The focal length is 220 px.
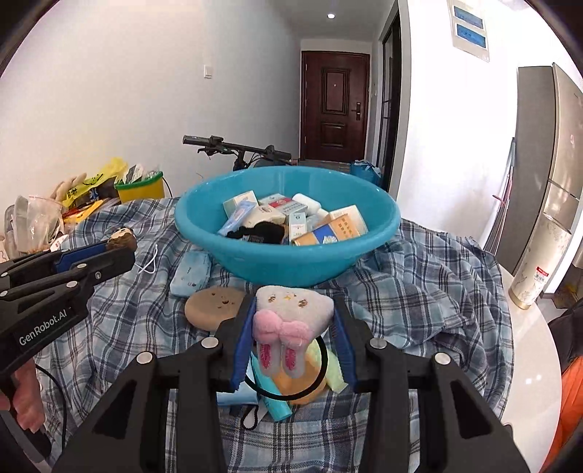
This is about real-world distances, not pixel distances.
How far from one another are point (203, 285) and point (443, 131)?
1.634 meters

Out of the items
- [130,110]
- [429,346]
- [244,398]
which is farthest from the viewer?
[130,110]

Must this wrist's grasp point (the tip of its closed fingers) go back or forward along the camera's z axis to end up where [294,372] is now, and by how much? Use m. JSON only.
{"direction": "back", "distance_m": 0.023}

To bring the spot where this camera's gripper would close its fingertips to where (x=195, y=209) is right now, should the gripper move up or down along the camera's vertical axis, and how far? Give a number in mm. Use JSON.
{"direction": "up", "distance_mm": 92}

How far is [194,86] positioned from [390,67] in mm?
2210

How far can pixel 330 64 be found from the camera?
299.8cm

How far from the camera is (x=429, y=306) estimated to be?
224 mm

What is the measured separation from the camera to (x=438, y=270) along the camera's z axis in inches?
11.90

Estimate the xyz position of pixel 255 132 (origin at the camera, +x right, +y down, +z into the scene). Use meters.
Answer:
(-0.343, -1.086, 1.986)

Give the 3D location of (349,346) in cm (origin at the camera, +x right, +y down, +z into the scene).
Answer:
(2.2, 3.9, 7.7)

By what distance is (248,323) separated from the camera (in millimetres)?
95

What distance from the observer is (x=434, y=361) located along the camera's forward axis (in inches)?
2.38

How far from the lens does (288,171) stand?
1.592 ft

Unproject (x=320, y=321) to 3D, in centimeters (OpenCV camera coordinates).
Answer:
(1.4, 3.8, 10.3)

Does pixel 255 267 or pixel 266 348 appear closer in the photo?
pixel 266 348

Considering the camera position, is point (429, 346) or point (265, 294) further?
point (429, 346)

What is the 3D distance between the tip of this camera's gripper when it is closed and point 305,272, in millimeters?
132

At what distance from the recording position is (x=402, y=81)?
1171mm

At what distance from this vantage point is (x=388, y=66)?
196.6cm

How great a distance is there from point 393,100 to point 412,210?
54.08 inches

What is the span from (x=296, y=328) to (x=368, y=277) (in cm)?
19.2

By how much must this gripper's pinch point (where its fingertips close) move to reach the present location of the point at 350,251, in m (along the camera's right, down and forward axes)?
(0.059, -0.028, 0.087)

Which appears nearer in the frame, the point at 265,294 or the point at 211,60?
the point at 265,294

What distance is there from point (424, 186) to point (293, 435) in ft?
5.443

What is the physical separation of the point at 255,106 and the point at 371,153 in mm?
2051

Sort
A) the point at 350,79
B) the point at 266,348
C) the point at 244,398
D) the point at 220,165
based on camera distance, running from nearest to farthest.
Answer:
the point at 266,348
the point at 244,398
the point at 220,165
the point at 350,79

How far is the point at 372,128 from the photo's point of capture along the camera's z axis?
300.2 centimetres
